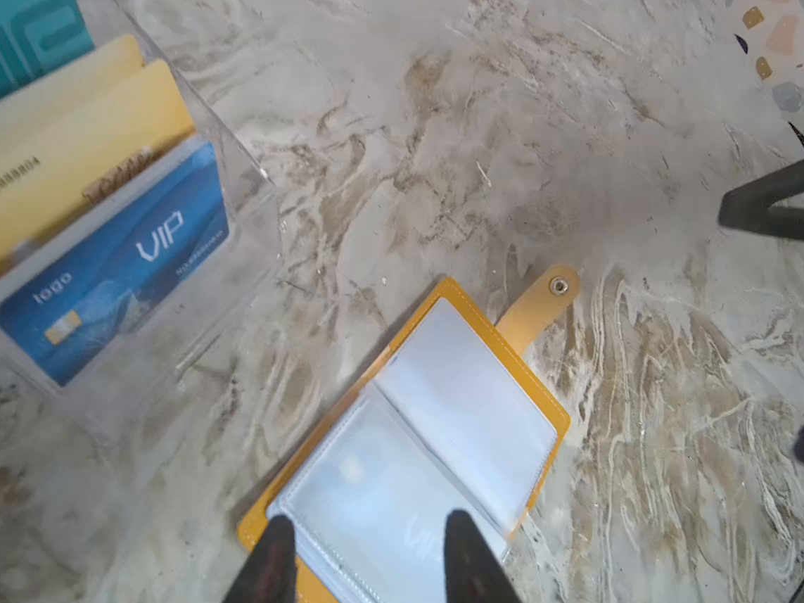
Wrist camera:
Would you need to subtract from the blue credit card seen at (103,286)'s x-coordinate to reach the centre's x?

no

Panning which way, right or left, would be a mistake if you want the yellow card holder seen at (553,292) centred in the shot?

left

